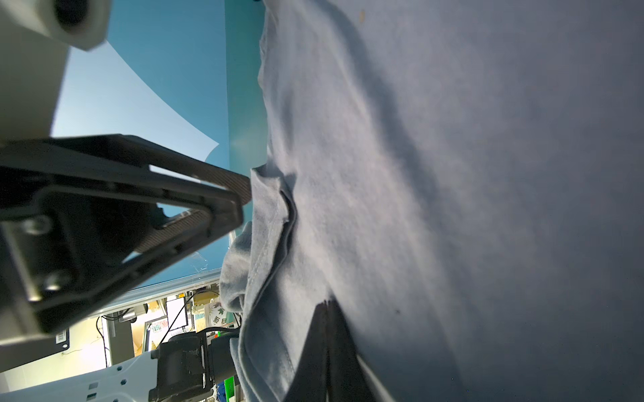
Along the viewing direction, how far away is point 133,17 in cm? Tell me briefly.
The range from the camera to point 133,17 is 32.0 cm.
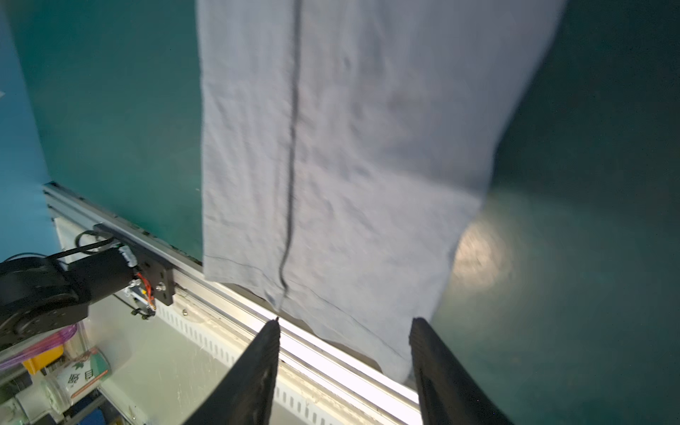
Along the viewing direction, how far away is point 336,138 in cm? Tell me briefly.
The range from the camera to point 336,138 is 18.5 cm.
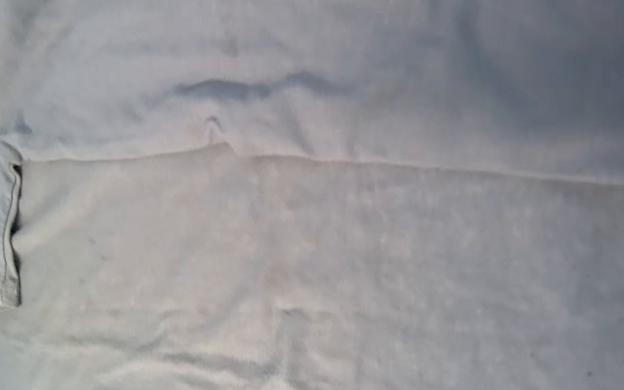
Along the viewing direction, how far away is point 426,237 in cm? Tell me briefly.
The range from the camera to point 426,237 is 18.7 cm.
